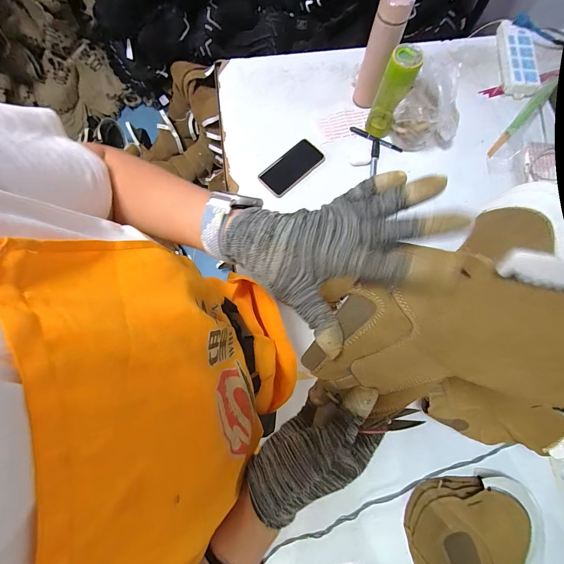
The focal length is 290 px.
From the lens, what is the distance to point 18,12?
141.0cm

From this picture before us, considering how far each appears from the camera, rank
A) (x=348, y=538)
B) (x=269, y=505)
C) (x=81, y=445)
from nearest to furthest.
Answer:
(x=81, y=445)
(x=269, y=505)
(x=348, y=538)

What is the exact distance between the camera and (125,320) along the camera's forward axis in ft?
0.644

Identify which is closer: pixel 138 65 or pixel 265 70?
pixel 265 70

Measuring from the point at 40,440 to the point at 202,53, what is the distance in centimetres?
176.5

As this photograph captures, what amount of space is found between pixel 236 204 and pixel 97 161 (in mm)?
144

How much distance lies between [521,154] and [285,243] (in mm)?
794

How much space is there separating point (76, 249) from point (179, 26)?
1.710 m

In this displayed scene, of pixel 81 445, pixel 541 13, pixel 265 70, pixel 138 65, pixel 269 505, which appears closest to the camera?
pixel 81 445

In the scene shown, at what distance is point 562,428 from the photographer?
1.375 feet

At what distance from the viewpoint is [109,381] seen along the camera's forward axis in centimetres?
17.8

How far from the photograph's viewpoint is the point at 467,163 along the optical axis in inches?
28.68

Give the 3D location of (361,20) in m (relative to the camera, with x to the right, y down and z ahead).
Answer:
(0.378, -1.245, 1.364)

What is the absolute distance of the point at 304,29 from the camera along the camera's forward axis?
4.128 ft

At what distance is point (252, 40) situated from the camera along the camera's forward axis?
50.44 inches

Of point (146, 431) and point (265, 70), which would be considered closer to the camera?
point (146, 431)

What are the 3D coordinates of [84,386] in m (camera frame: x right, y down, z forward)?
(-0.114, 0.060, 0.165)

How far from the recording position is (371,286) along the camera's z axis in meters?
0.230

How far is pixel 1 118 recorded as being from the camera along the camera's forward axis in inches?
8.51

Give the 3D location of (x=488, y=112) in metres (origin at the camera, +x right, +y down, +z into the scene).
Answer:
(0.565, -0.464, 0.784)

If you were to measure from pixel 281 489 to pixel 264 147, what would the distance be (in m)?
0.722

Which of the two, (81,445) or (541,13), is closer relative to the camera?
(81,445)

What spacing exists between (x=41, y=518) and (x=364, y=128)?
0.869 metres
